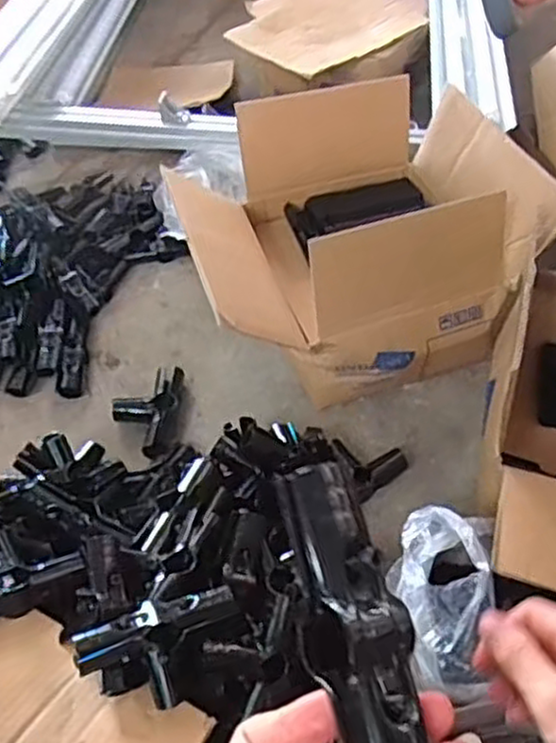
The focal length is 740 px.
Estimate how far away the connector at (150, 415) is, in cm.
97.0
